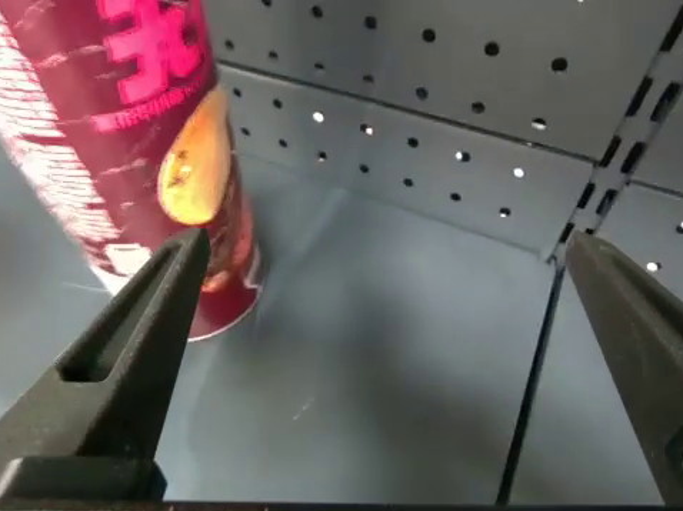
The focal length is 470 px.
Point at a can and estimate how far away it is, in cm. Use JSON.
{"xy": [85, 73], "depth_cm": 10.5}
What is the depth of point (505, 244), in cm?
23.7
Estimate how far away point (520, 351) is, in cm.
20.0
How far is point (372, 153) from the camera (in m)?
0.238
